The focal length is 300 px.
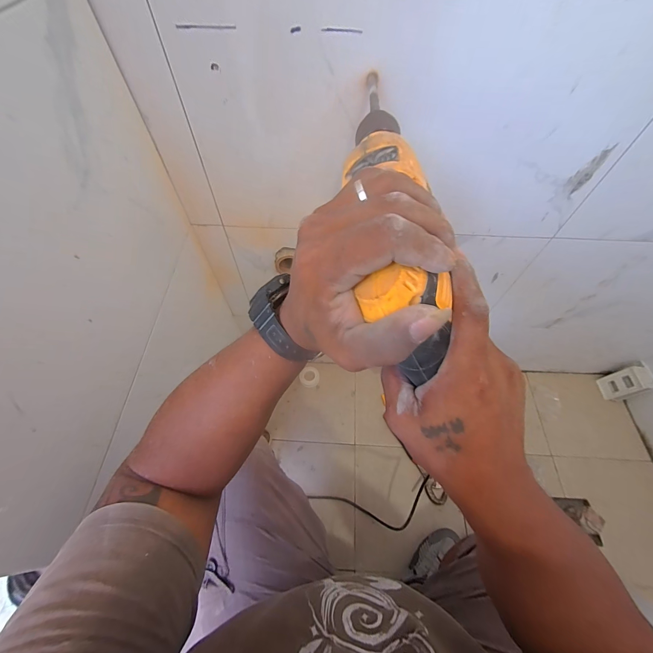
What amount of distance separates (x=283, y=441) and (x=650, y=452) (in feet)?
3.708

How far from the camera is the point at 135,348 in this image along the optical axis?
39.1 cm

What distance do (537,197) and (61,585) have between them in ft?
2.267

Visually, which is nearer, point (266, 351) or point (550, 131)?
point (266, 351)

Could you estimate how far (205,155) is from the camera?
43.7 cm

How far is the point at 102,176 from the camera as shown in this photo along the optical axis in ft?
1.080

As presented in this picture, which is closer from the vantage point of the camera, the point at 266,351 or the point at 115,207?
the point at 266,351

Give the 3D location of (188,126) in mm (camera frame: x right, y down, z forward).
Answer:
(-188, -271, 403)

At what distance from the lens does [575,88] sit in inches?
13.85

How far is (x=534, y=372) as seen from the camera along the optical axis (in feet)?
3.405

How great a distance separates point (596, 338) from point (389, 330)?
4.185 feet

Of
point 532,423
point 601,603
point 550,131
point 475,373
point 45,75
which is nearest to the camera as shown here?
point 475,373

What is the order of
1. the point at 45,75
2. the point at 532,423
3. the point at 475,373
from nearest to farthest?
the point at 475,373 < the point at 45,75 < the point at 532,423

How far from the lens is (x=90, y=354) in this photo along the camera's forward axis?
31.7cm

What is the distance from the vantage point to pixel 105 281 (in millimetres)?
337

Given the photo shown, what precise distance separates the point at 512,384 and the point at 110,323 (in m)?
0.403

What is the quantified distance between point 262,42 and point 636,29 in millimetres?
394

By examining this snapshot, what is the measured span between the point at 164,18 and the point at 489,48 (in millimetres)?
350

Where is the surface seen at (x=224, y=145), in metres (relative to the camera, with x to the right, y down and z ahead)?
(-0.147, -0.261, 0.428)

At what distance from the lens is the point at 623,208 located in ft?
1.607

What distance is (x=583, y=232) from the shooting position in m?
0.531

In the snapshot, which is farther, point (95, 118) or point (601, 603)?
point (95, 118)

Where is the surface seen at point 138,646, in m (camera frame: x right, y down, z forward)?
(-0.116, 0.198, 0.184)
